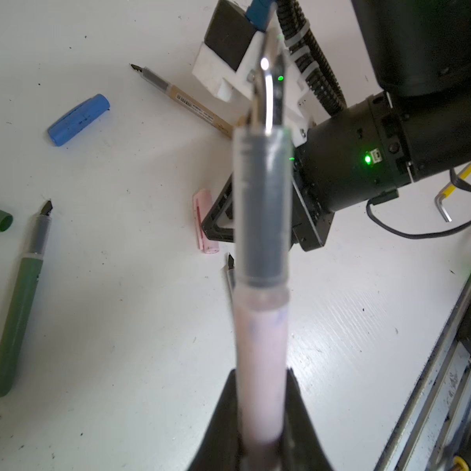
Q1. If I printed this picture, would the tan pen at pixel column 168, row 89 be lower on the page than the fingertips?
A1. no

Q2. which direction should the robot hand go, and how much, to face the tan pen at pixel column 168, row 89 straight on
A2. left: 9.0 centimetres, then up: 9.2 centimetres

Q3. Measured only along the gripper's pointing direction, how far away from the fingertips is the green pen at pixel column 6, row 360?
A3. 5.2 centimetres

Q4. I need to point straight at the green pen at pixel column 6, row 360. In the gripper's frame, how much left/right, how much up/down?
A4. left: 15.5 centimetres, then down: 4.9 centimetres

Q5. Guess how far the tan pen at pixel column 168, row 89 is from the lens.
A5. 26.8 centimetres

